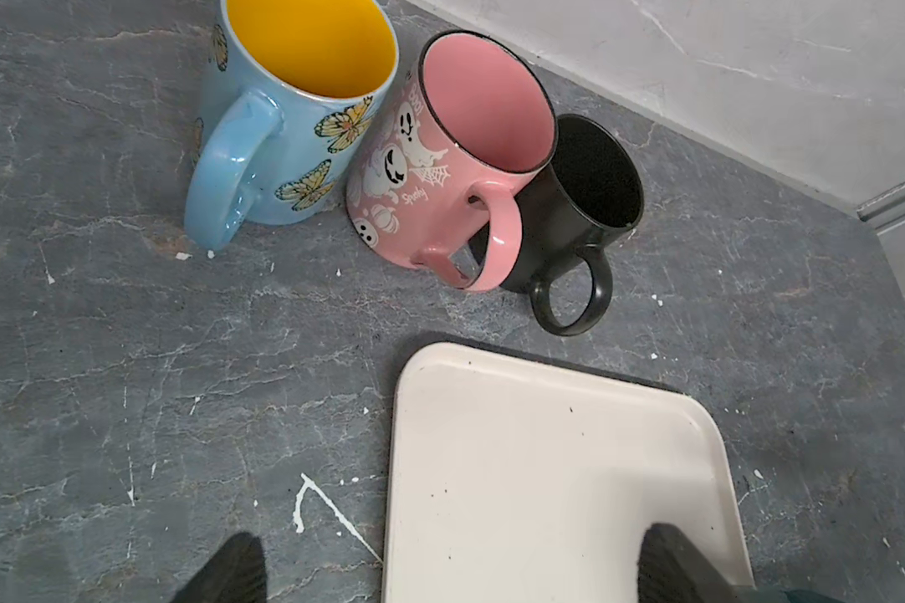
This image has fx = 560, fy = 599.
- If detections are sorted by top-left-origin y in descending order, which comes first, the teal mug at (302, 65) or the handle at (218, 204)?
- the handle
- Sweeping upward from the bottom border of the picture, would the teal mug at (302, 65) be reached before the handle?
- no
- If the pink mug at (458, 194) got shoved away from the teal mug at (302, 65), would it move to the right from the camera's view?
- yes
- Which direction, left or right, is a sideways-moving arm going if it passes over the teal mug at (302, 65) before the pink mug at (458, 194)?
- right
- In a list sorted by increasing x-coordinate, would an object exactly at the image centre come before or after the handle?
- after
